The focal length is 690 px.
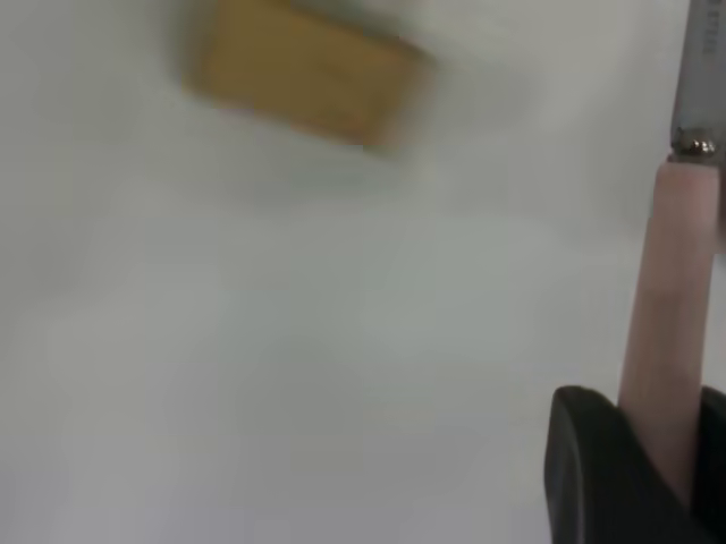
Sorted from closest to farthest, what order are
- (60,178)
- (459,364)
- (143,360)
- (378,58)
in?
1. (378,58)
2. (60,178)
3. (143,360)
4. (459,364)

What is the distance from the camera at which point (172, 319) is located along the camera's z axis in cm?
25.7

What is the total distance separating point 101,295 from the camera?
24.6 cm

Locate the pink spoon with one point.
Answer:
[672, 306]

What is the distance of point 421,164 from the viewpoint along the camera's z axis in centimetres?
25.2

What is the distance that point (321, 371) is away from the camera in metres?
0.285

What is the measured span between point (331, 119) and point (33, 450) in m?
0.175

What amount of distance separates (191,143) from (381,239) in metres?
0.077

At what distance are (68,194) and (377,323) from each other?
123 millimetres

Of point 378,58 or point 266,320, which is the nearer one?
point 378,58

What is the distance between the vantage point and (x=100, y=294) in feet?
0.806

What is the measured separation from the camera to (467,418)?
31.7 cm

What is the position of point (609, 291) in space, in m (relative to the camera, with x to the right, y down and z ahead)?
(0.103, 0.005, 0.301)

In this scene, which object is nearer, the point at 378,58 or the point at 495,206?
the point at 378,58

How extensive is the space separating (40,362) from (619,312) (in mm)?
235

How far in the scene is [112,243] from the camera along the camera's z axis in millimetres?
238

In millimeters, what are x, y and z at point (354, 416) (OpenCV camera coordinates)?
(-7, 59, 301)

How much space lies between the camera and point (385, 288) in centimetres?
27.3
